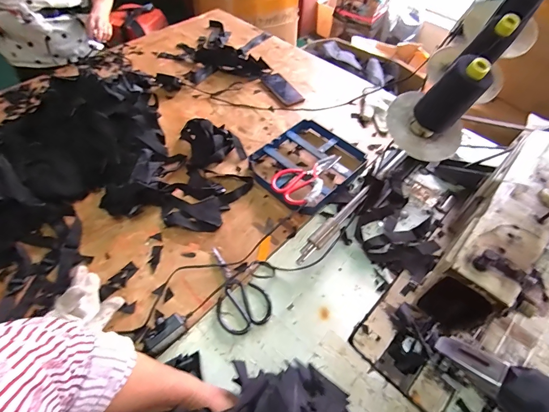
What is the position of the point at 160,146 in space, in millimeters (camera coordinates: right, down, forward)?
(-287, -149, 797)

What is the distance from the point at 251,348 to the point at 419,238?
433mm

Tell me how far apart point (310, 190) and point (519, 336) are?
49.1cm

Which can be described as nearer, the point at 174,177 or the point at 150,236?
the point at 150,236

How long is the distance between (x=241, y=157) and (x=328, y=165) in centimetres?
23.1

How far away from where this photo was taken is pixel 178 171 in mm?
808

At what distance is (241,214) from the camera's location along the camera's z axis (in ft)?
2.440

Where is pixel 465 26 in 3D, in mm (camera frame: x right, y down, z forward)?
(369, -347, 614)

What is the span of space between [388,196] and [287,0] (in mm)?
1609

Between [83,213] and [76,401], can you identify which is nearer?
[76,401]

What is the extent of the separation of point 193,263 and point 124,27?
1.851 m

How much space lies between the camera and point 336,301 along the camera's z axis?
2.078 ft

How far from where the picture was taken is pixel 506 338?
599 mm

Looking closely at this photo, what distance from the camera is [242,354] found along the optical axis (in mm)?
567

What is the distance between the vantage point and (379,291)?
648mm

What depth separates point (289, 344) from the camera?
22.88 inches

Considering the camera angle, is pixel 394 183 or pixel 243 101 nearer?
pixel 394 183

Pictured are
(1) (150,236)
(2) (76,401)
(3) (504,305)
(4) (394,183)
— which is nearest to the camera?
(2) (76,401)

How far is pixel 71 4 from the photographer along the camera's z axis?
1.235m

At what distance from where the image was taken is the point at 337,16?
8.051ft

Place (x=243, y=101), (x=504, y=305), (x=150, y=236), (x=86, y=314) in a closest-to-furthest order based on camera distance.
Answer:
(x=504, y=305) < (x=86, y=314) < (x=150, y=236) < (x=243, y=101)

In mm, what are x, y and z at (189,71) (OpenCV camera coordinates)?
(-291, -461, 1091)

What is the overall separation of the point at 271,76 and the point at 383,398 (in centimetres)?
96.3
